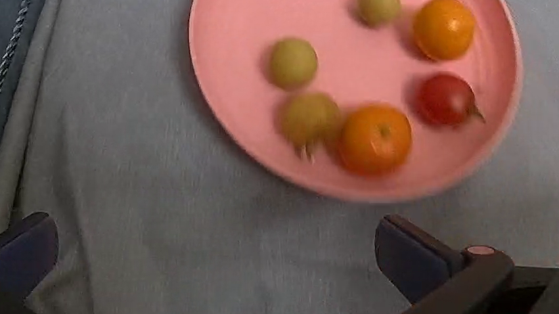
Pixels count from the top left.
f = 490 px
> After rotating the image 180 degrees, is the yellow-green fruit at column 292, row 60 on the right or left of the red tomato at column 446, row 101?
right
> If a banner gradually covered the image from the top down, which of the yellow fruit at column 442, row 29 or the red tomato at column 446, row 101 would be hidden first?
the yellow fruit
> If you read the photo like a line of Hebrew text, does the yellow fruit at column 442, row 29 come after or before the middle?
before
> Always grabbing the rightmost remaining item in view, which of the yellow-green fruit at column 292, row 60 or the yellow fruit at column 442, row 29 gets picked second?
the yellow-green fruit
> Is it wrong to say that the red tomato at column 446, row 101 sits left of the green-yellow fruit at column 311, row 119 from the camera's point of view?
yes
